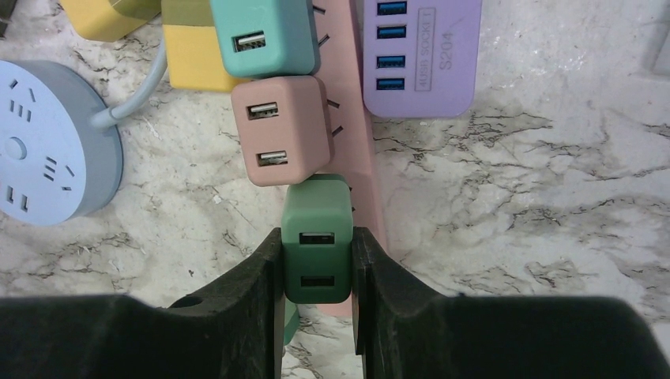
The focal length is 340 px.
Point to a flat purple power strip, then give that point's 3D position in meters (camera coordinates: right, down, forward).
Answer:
[418, 55], at (0.035, -0.059, 0.147)

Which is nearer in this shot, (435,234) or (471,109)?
(471,109)

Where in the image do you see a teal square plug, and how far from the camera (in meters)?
(265,35), 0.117 meters

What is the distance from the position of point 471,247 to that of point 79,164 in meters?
0.243

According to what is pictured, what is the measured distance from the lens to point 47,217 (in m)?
0.229

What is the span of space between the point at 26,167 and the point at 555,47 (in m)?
0.316

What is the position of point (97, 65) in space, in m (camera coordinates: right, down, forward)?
(-0.156, -0.082, 0.219)

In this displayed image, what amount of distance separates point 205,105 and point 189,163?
0.041 m

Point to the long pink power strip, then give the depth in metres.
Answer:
(357, 142), 0.167 metres

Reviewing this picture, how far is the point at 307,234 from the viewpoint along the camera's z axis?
12.2 centimetres

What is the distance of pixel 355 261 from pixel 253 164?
5.7cm

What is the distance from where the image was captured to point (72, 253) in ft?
0.905

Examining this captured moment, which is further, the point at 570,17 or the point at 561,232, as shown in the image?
the point at 561,232

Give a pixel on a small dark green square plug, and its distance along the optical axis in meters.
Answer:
[315, 206], 0.122 meters

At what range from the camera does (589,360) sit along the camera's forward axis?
0.031 meters

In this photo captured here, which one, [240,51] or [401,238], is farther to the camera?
[401,238]

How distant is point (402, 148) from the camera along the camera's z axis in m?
0.191

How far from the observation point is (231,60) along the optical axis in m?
0.123

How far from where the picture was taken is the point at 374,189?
17.3 cm

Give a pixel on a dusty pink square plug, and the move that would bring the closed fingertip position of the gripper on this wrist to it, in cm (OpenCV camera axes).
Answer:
[285,130], offset (-1.2, -4.1, -2.4)

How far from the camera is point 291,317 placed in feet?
0.743

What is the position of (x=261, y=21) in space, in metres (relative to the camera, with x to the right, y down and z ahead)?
(-0.026, -0.058, 0.116)
